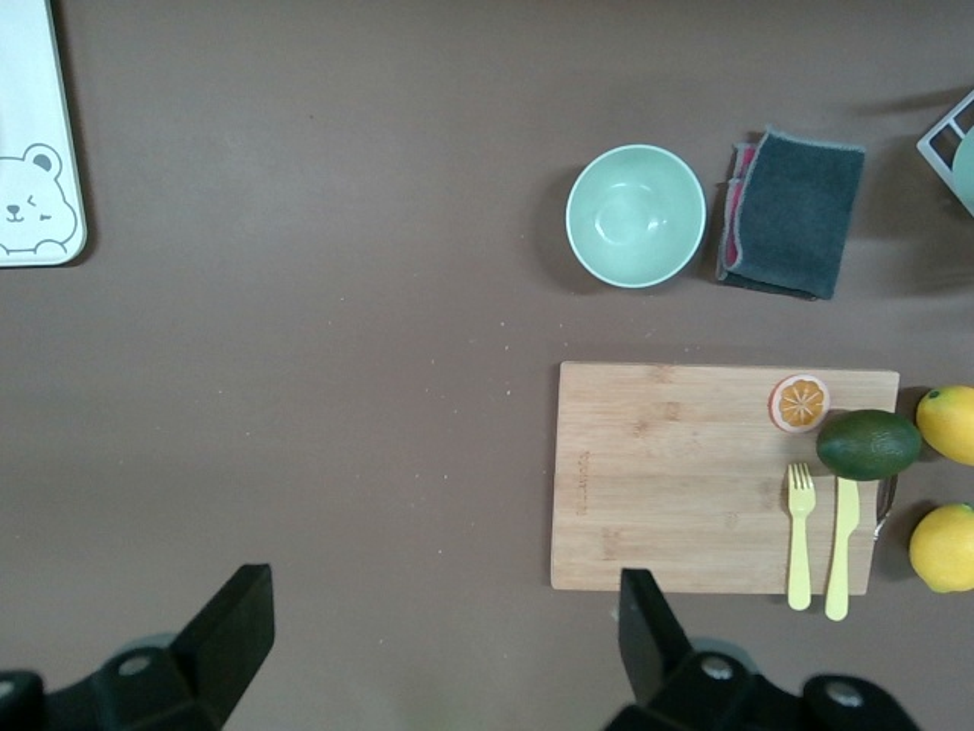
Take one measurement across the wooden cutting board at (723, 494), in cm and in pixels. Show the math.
Real size: about 23.7 cm
Edges: (721, 593), (727, 367)
Apparent size = sqrt((727 - 721)^2 + (593 - 367)^2) = 226 px
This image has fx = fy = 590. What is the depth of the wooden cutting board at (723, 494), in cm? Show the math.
Depth = focal length * real size / apparent size = 590 * 23.7 / 226 = 61.9 cm
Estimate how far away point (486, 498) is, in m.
0.61
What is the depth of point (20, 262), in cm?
56.7
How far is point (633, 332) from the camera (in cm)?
57.4
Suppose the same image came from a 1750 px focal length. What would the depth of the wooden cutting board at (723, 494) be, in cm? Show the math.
Depth = focal length * real size / apparent size = 1750 * 23.7 / 226 = 183.5 cm
